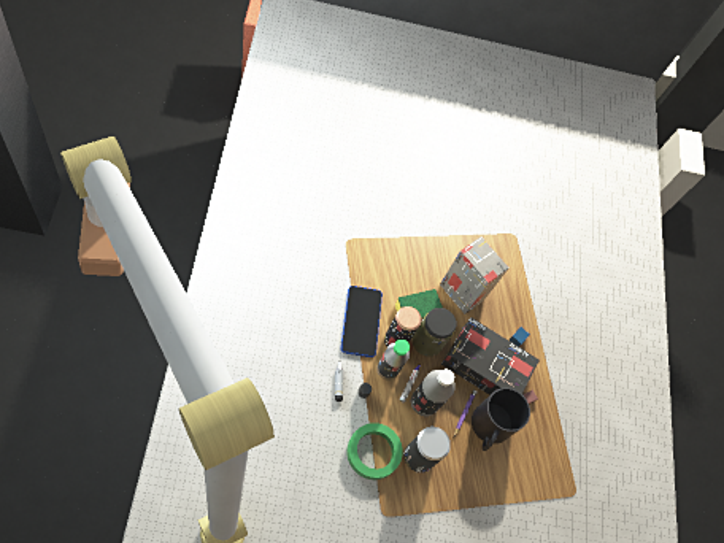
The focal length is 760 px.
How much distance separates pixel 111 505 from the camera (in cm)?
201.4

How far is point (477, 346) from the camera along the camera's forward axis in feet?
5.29

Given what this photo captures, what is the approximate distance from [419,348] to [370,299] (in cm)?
15.7

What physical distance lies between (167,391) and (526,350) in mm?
784

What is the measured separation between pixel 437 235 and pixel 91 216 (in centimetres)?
91.0

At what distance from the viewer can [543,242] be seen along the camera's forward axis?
1836 mm

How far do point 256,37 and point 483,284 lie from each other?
2.965 feet

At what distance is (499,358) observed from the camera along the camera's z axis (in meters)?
1.61

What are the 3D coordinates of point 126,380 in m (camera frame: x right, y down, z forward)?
(-0.676, 0.312, 2.168)

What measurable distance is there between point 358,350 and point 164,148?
4.121ft

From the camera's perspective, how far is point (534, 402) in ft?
5.39

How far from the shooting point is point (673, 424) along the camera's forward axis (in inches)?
94.48

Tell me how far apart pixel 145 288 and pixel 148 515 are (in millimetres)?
776

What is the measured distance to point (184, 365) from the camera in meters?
0.72

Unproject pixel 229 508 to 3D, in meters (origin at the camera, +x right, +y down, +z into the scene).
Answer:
(-0.177, 0.317, 1.006)

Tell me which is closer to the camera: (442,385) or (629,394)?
(442,385)

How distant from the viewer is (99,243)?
1087 millimetres

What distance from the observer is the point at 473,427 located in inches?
62.51

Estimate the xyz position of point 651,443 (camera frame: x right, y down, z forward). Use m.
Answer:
(0.636, 0.378, 1.651)
